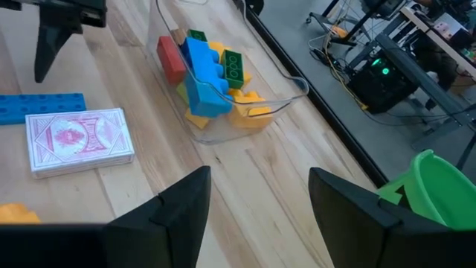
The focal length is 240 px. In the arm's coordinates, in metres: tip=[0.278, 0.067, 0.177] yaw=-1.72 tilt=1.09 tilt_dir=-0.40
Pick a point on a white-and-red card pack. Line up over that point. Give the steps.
White-and-red card pack: at (79, 141)
Spot straight below the gripper: (168, 260)
Error right in the picture ≈ -0.117 m
Error up in the picture ≈ 0.101 m
Picture right, in the arm's axes = (cos(yaw), sin(yaw)) = (cos(-1.72), sin(-1.72)) = (-0.149, -0.989)
Picture up, in the arm's axes = (-sin(yaw), cos(yaw)) = (0.989, -0.149)
Move = error right * picture right + error up * picture up = -0.117 * (-0.149, -0.989) + 0.101 * (0.989, -0.149) = (0.117, 0.101) m
New position = tip + move = (0.278, 0.067) + (0.117, 0.101) = (0.395, 0.168) m
Length of the move = sqrt(0.117^2 + 0.101^2) = 0.155 m
Already lined up (within 0.02 m)? 0.155 >= 0.02, so no
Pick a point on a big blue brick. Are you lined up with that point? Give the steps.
Big blue brick: at (209, 105)
Spot straight below the gripper: (168, 260)
Error right in the picture ≈ 0.010 m
Error up in the picture ≈ 0.180 m
Picture right, in the arm's axes = (cos(yaw), sin(yaw)) = (cos(-1.72), sin(-1.72)) = (-0.149, -0.989)
Picture up, in the arm's axes = (-sin(yaw), cos(yaw)) = (0.989, -0.149)
Move = error right * picture right + error up * picture up = 0.010 * (-0.149, -0.989) + 0.180 * (0.989, -0.149) = (0.177, -0.037) m
New position = tip + move = (0.278, 0.067) + (0.177, -0.037) = (0.455, 0.030) m
Length of the move = sqrt(0.177^2 + (-0.037)^2) = 0.181 m
Lined up (within 0.02 m)? 0.181 >= 0.02, so no
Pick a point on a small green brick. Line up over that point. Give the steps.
Small green brick: at (198, 33)
Spot straight below the gripper: (168, 260)
Error right in the picture ≈ -0.018 m (measured in the arm's xy plane; from this camera angle, the point appears right of the landing spot)
Error up in the picture ≈ 0.377 m
Picture right, in the arm's axes = (cos(yaw), sin(yaw)) = (cos(-1.72), sin(-1.72)) = (-0.149, -0.989)
Picture up, in the arm's axes = (-sin(yaw), cos(yaw)) = (0.989, -0.149)
Move = error right * picture right + error up * picture up = -0.018 * (-0.149, -0.989) + 0.377 * (0.989, -0.149) = (0.376, -0.038) m
New position = tip + move = (0.278, 0.067) + (0.376, -0.038) = (0.654, 0.029) m
Length of the move = sqrt(0.376^2 + (-0.038)^2) = 0.378 m
Already lined up (within 0.02 m)? 0.378 >= 0.02, so no
